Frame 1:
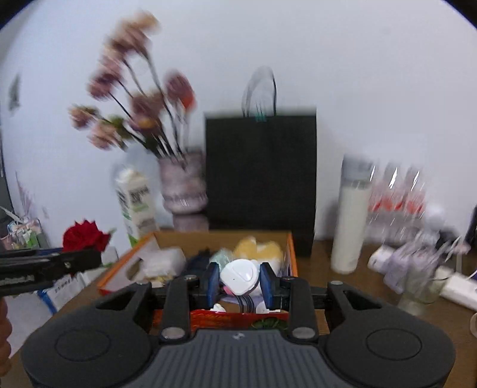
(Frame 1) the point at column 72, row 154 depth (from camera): 78.0 cm
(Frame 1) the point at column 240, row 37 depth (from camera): 43.7 cm
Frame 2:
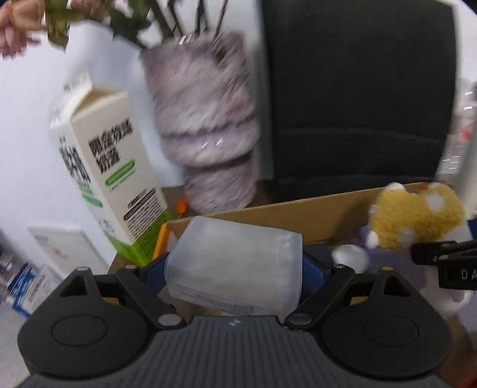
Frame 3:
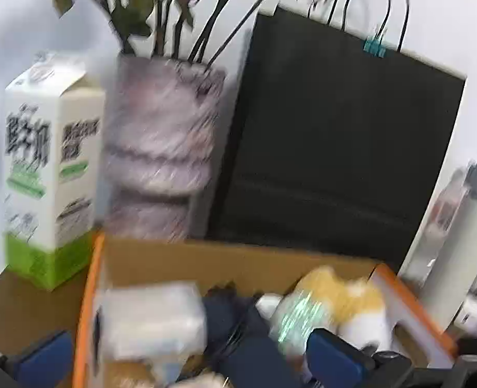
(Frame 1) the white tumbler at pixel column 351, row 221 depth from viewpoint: 37.9 cm
